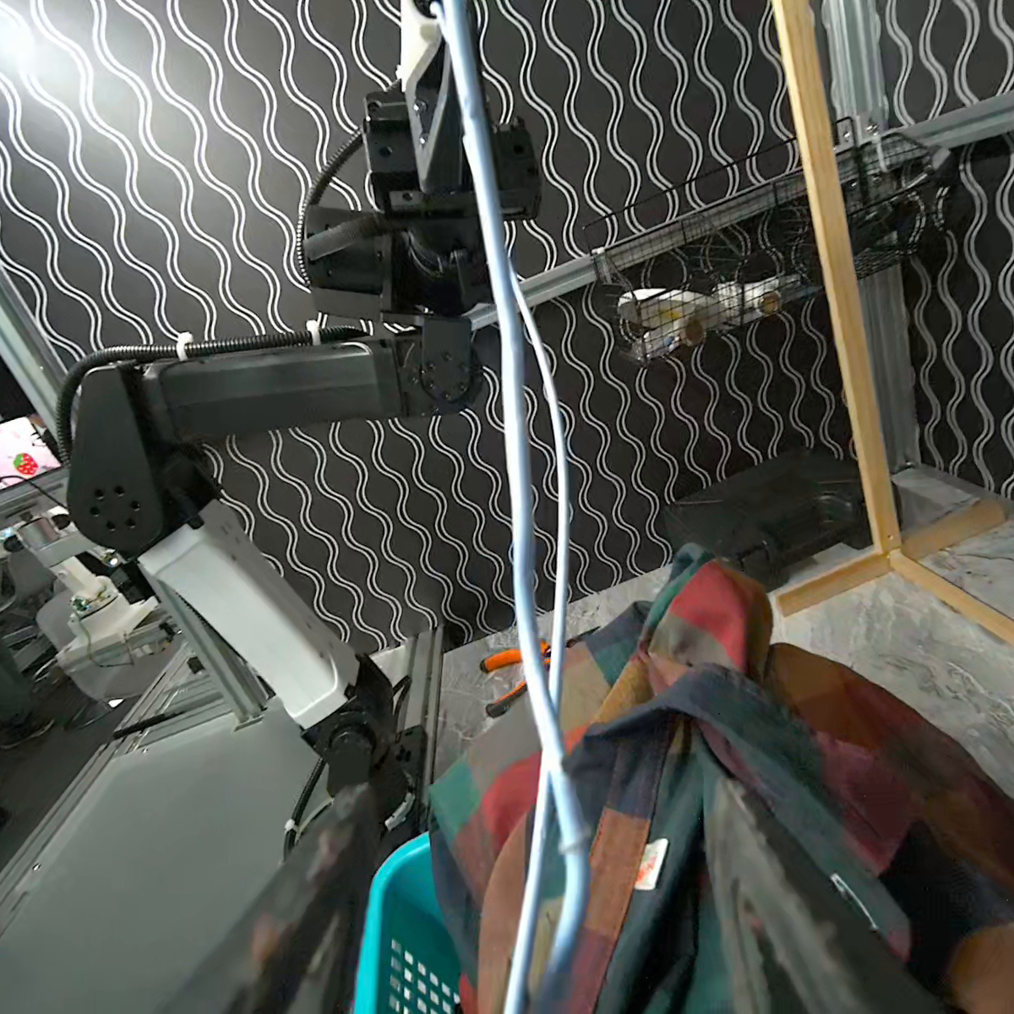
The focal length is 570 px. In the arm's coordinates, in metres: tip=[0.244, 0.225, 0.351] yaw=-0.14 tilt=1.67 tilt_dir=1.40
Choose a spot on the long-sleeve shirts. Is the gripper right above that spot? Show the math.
Long-sleeve shirts: at (814, 791)
Spot straight below the gripper: below the picture
Gap right in the picture ≈ 0.068 m
Gap up in the picture ≈ 0.101 m
Picture right, in the arm's axes = (cos(yaw), sin(yaw)) = (cos(-0.14), sin(-0.14)) = (0.990, -0.140)
Picture up, in the arm's axes = (-sin(yaw), cos(yaw)) = (0.140, 0.990)
Move = gap right · picture right + gap up · picture up = 0.068 · (0.990, -0.140) + 0.101 · (0.140, 0.990) = (0.081, 0.090) m
Goal = tip + move = (0.244, 0.225) + (0.081, 0.090) = (0.325, 0.315) m
Length of the move = √(0.081² + 0.090²) = 0.121 m
Lined up (within 0.02 m)? 0.121 ≥ 0.02, so no
